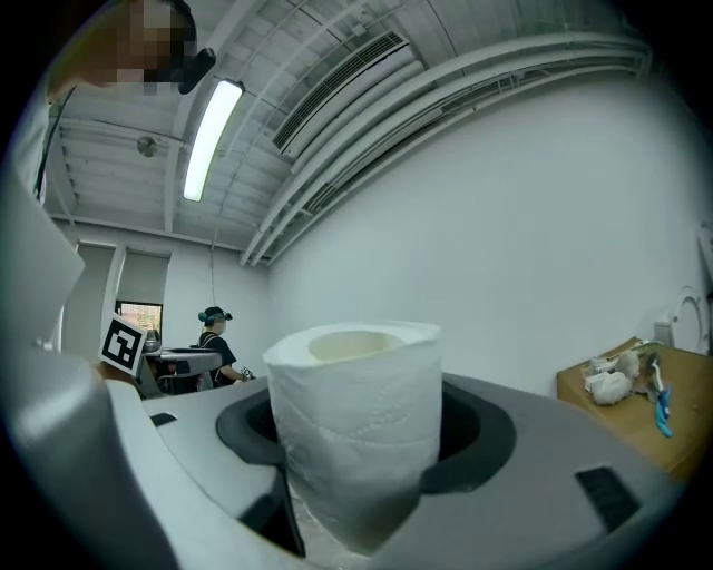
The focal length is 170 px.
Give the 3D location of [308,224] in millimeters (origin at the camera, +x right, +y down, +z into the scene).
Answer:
(-621, -753, 1963)

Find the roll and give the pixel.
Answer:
(357, 434)

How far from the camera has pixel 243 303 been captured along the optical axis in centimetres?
236.6

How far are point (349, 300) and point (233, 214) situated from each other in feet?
6.720

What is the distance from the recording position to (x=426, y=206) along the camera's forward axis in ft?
3.758

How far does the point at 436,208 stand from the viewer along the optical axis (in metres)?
1.094

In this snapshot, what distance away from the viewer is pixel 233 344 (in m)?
2.054

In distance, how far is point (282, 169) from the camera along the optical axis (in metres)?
1.563

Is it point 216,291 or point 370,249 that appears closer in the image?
point 370,249

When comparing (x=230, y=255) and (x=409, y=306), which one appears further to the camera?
(x=230, y=255)

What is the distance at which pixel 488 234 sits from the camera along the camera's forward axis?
86.3 cm

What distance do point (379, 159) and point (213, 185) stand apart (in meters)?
1.915

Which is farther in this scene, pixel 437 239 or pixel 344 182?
pixel 344 182

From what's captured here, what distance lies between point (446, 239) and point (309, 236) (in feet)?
5.389

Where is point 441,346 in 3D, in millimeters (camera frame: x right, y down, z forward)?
(539, 400, 985)

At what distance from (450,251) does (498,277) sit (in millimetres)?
343

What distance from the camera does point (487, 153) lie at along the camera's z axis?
844 millimetres

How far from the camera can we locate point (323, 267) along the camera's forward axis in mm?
1829
